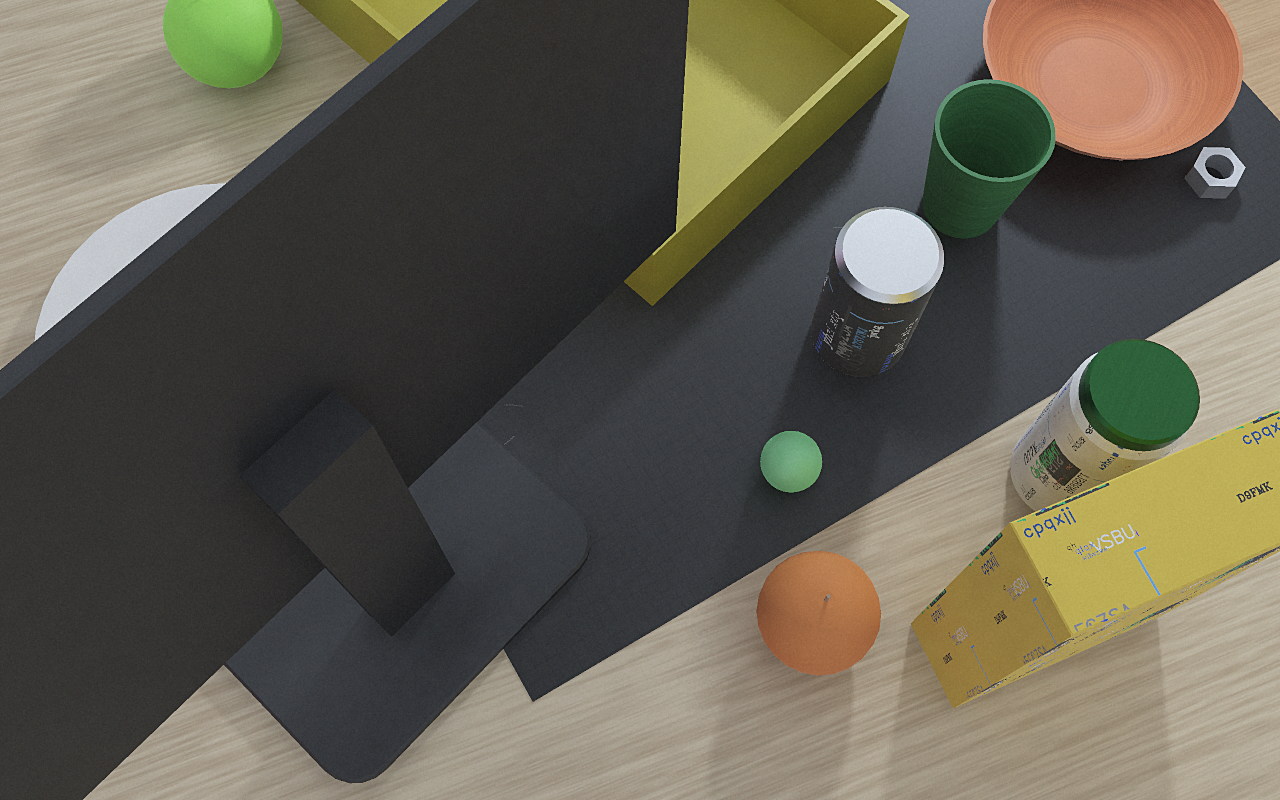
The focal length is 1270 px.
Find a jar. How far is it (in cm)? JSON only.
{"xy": [1106, 422], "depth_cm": 69.6}
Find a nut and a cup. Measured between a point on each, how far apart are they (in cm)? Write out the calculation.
Nut: at (1219, 163), depth ≈ 92.2 cm
Cup: at (986, 146), depth ≈ 89.3 cm
Difference in the image plane ≈ 17.7 cm
Depth difference = 92.2 - 89.3 = 2.9 cm
Straight-line distance = √(difference in the image plane² + depth difference²) = √(17.7² + 2.9²) = 17.9 cm
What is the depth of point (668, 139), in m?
0.671
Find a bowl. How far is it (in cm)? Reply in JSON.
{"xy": [1120, 69], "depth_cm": 95.5}
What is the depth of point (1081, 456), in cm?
73.3
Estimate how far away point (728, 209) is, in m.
0.871
